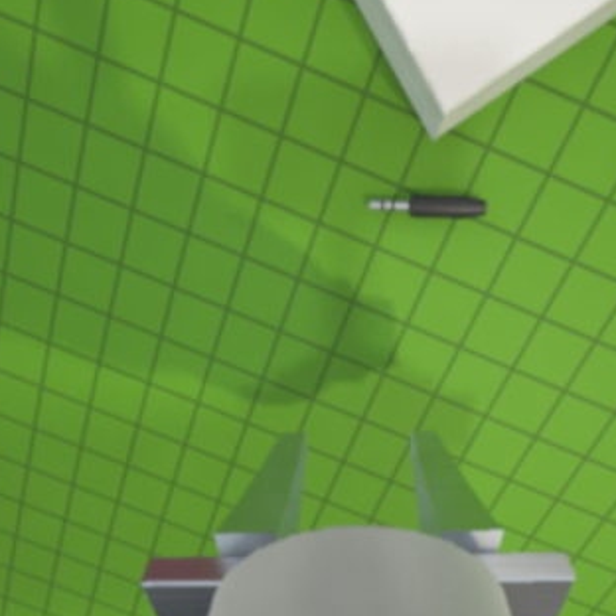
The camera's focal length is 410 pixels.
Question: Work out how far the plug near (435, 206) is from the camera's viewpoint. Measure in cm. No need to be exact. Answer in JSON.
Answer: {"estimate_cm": 13}

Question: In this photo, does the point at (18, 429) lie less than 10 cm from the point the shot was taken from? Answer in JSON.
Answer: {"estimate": false}

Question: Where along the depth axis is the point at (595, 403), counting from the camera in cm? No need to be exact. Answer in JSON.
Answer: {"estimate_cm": 14}

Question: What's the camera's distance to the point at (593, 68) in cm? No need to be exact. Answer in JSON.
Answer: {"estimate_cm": 12}

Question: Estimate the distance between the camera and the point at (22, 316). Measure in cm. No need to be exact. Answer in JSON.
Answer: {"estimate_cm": 19}

